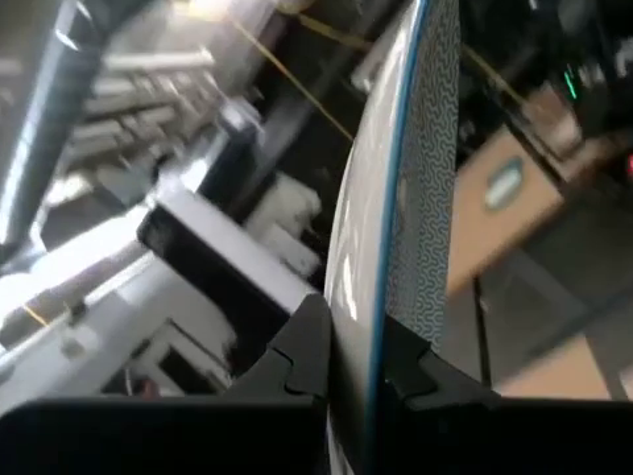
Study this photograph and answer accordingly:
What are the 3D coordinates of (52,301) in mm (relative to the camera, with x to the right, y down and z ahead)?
(-2120, 513, 3289)

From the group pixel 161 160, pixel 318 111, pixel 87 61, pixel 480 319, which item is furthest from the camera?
pixel 318 111

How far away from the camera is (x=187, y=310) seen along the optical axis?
4044 millimetres

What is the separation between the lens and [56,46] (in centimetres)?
171.4

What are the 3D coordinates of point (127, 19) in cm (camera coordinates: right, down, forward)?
(-84.1, -96.8, 184.6)

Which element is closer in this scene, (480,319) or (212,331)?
(480,319)

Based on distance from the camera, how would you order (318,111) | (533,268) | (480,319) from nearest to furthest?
(533,268) → (480,319) → (318,111)

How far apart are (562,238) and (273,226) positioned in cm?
320.8

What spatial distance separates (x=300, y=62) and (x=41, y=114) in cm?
322.8

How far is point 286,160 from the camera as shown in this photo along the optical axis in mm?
4983

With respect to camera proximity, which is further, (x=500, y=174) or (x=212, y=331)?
(x=212, y=331)

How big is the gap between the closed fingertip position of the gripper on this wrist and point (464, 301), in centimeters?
363.3

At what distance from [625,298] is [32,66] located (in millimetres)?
2905

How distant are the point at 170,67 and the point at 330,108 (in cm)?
187.6

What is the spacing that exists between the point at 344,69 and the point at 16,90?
3352mm

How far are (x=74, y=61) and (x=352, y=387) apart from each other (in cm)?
218.8

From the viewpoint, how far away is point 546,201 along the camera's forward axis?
1834 mm

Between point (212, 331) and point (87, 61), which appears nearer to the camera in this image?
point (87, 61)

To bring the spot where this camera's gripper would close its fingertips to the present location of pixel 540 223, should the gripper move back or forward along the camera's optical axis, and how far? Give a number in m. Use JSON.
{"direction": "forward", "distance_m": 1.700}

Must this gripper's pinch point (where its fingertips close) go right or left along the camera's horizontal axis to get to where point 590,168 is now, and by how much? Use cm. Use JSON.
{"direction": "right", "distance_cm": 112.1}

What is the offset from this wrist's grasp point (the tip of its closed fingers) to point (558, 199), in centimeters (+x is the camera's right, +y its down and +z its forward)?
(97.9, -17.3, 167.3)

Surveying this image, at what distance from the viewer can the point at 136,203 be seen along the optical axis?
135.45 inches

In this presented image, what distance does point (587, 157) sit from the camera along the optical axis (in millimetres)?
1813

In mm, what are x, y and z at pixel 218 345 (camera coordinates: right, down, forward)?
(-937, 1022, 4004)

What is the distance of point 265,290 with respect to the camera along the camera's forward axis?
88.1 cm

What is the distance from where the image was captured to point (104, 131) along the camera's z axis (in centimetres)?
305.1

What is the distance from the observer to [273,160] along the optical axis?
500.5 centimetres
